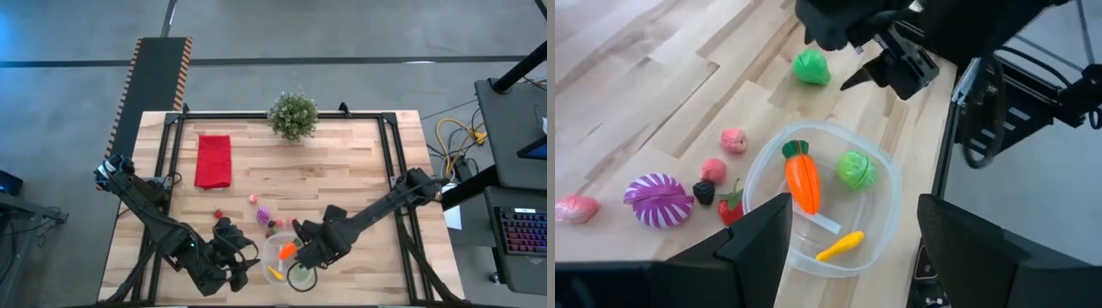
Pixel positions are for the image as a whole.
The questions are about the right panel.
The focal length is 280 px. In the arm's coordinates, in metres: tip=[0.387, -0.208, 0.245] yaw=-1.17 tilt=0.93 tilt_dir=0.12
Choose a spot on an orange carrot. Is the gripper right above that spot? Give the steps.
Orange carrot: pixel (804, 179)
Going straight down, the gripper lands at: (766, 276)
Error right in the image ≈ 0.024 m
Error up in the image ≈ 0.100 m
Image right, in the arm's axes = (cos(yaw), sin(yaw)) = (cos(-1.17), sin(-1.17)) = (0.390, -0.921)
Image up, in the arm's axes = (-sin(yaw), cos(yaw)) = (0.921, 0.390)
Move = error right × image right + error up × image up = 0.024 × (0.390, -0.921) + 0.100 × (0.921, 0.390) = (0.101, 0.017) m
Target = tip + move = (0.387, -0.208) + (0.101, 0.017) = (0.488, -0.191) m
Length of the move = √(0.101² + 0.017²) = 0.102 m
Lined up (within 0.02 m)? 0.102 ≥ 0.02, so no
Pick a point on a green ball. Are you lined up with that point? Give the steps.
Green ball: pixel (856, 169)
Going straight down, the gripper lands at: (766, 276)
Error right in the image ≈ 0.086 m
Error up in the image ≈ 0.118 m
Image right, in the arm's axes = (cos(yaw), sin(yaw)) = (cos(-1.17), sin(-1.17)) = (0.390, -0.921)
Image up, in the arm's axes = (-sin(yaw), cos(yaw)) = (0.921, 0.390)
Move = error right × image right + error up × image up = 0.086 × (0.390, -0.921) + 0.118 × (0.921, 0.390) = (0.142, -0.033) m
Target = tip + move = (0.387, -0.208) + (0.142, -0.033) = (0.529, -0.241) m
Length of the move = √(0.142² + (-0.033)²) = 0.146 m
Lined up (within 0.02 m)? 0.146 ≥ 0.02, so no
